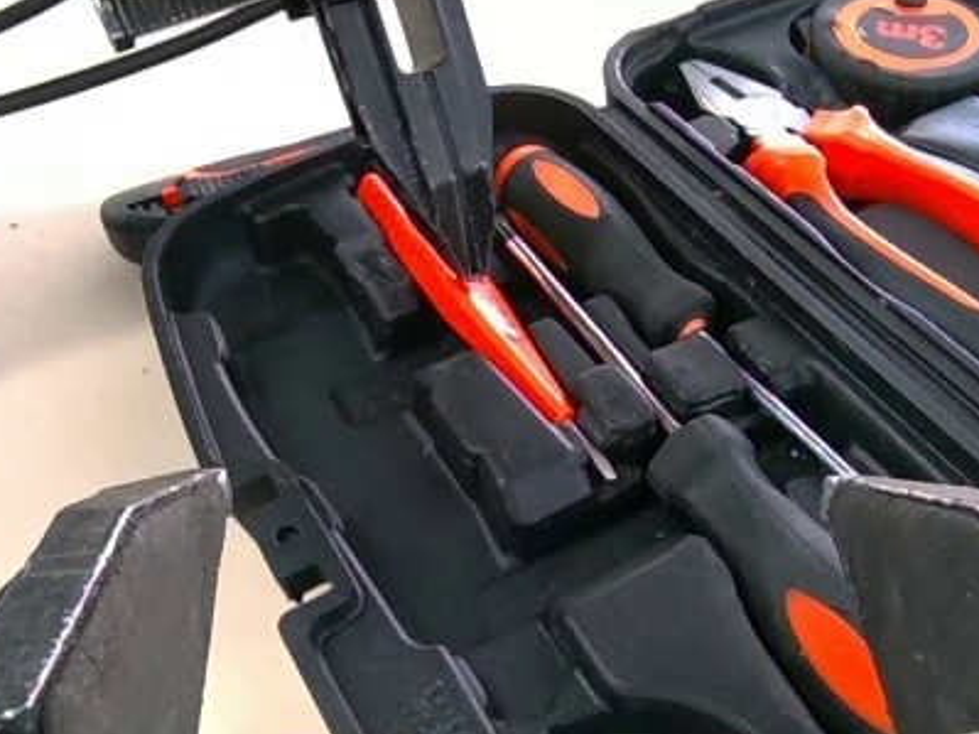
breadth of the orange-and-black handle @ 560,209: 0.02 m
